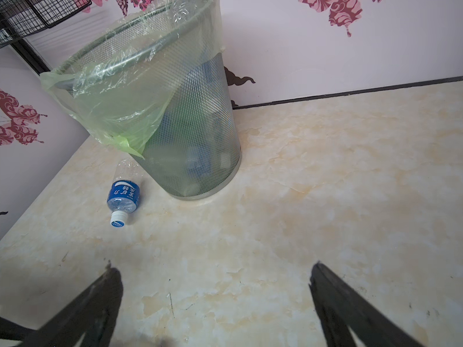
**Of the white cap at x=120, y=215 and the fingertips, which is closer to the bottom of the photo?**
the fingertips

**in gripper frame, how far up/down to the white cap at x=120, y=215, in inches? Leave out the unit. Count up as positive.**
-7.2

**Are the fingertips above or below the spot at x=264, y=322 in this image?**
above

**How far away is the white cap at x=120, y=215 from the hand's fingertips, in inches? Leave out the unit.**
14.6

